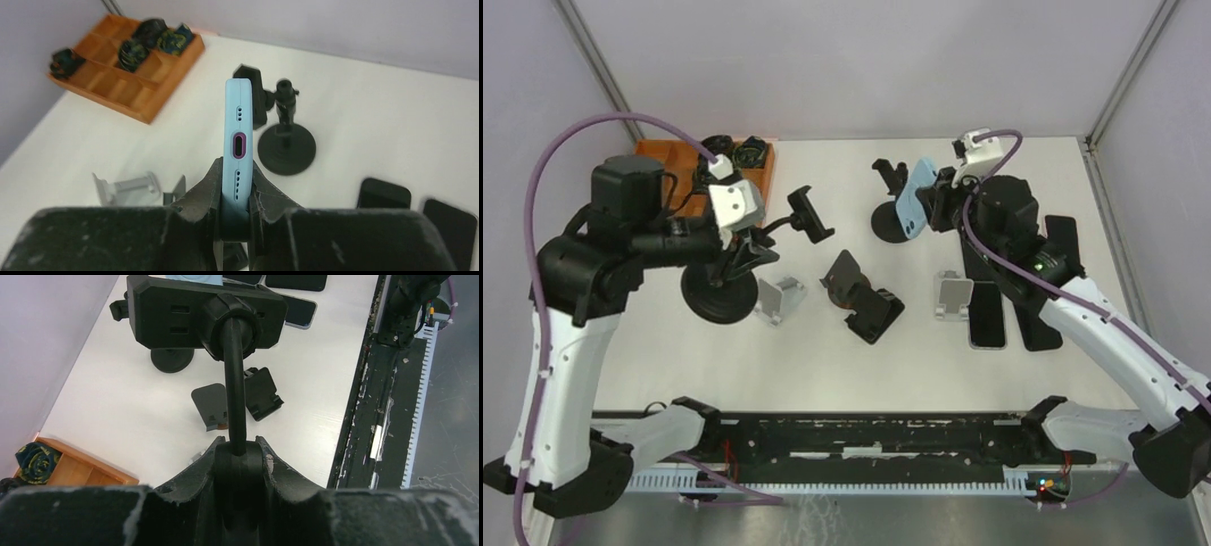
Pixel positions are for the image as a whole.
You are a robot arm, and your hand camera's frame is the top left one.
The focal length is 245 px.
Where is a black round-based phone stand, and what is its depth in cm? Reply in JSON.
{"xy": [287, 148], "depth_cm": 46.6}
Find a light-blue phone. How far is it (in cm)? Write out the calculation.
Location: (238, 127)
Edge pixels: (234, 240), (241, 78)
Size in pixels = √((241 - 234)² + (240 - 78)²) = 162 px
True size ≈ 7.0 cm
Depth = focal length · true size / size in pixels = 245 · 7.0 / 162 = 10.6 cm
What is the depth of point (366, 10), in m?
0.47
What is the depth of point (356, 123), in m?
0.48
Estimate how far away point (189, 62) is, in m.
0.62
